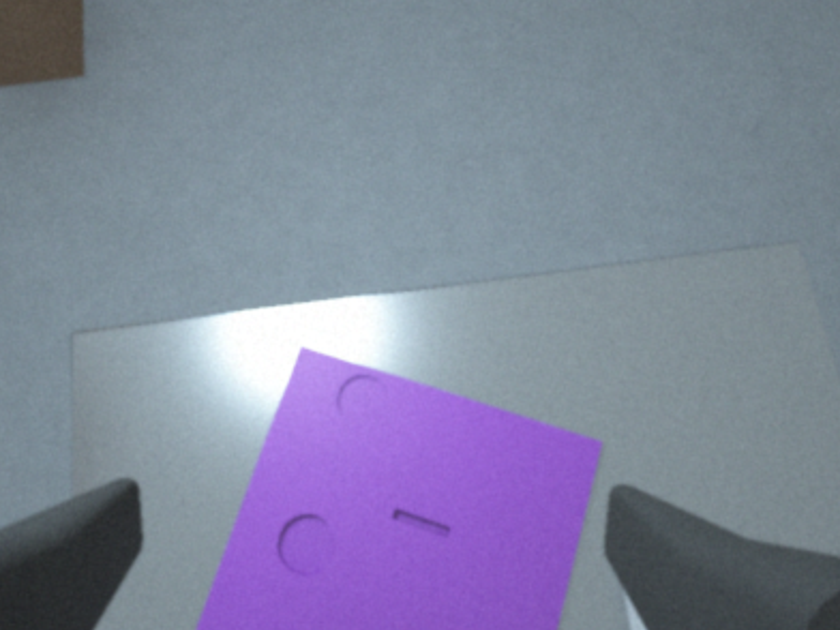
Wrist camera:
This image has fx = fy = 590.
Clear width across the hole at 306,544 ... 1.5 inches
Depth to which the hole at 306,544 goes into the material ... 0.3 inches
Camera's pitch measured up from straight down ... 14°
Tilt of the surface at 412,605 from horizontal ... 0°
